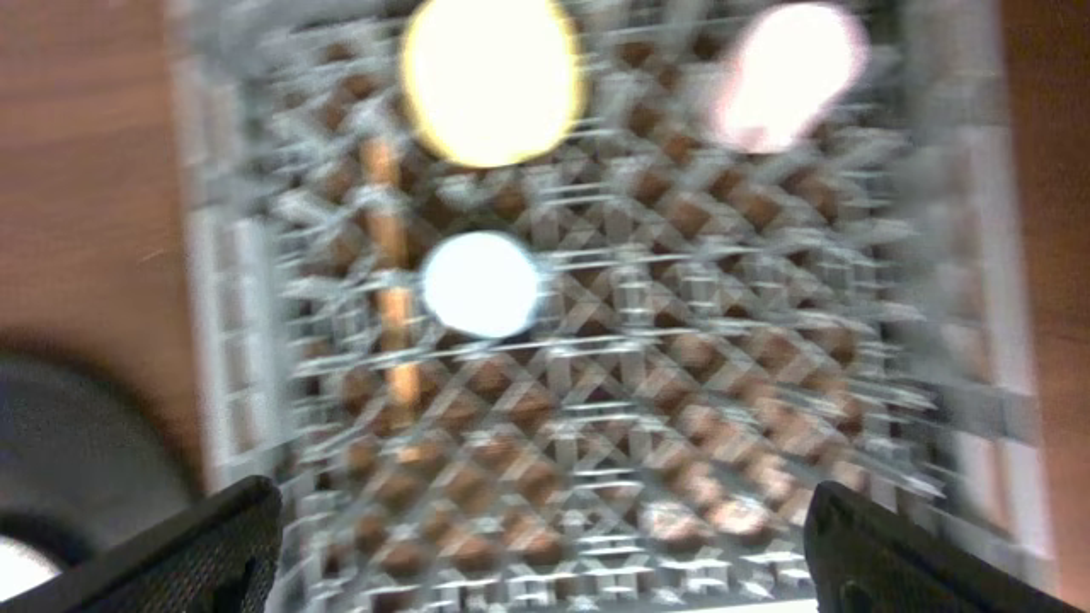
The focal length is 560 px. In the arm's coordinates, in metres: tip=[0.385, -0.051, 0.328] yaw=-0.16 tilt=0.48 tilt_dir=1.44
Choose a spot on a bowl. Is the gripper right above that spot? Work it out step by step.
Bowl: at (489, 79)
Where the gripper would land: (549, 370)
Offset right in the image ≈ -0.038 m
Offset up in the image ≈ 0.188 m
Image right, in the arm's axes = (cos(yaw), sin(yaw)) = (cos(-0.16), sin(-0.16)) = (0.987, -0.159)
Image up, in the arm's axes = (-sin(yaw), cos(yaw)) = (0.159, 0.987)
Move = offset right × image right + offset up × image up = -0.038 × (0.987, -0.159) + 0.188 × (0.159, 0.987) = (-0.008, 0.192) m
Target = tip + move = (0.385, -0.051) + (-0.008, 0.192) = (0.377, 0.141) m
Length of the move = √((-0.008)² + 0.192²) = 0.192 m
Lined up (within 0.02 m)? 0.192 ≥ 0.02, so no
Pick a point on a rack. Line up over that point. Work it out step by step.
Rack: at (682, 426)
Where the gripper would land: (549, 370)
Offset right in the image ≈ 0.101 m
Offset up in the image ≈ -0.042 m
Image right, in the arm's axes = (cos(yaw), sin(yaw)) = (cos(-0.16), sin(-0.16)) = (0.987, -0.159)
Image up, in the arm's axes = (-sin(yaw), cos(yaw)) = (0.159, 0.987)
Move = offset right × image right + offset up × image up = 0.101 × (0.987, -0.159) + (-0.042) × (0.159, 0.987) = (0.093, -0.058) m
Target = tip + move = (0.385, -0.051) + (0.093, -0.058) = (0.478, -0.109) m
Length of the move = √(0.093² + (-0.058)²) = 0.110 m
Already lined up (within 0.02 m)? 0.110 ≥ 0.02, so no
